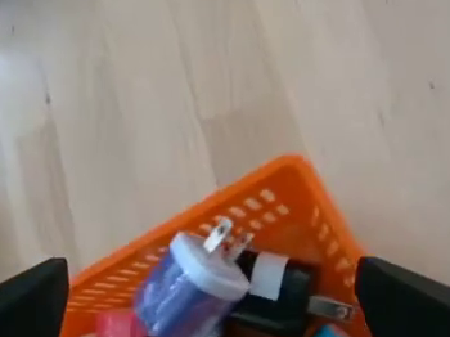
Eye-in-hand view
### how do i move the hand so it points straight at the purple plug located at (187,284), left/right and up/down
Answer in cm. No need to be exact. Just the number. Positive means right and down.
-1, 2

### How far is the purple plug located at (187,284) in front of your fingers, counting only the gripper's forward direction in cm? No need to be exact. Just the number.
3

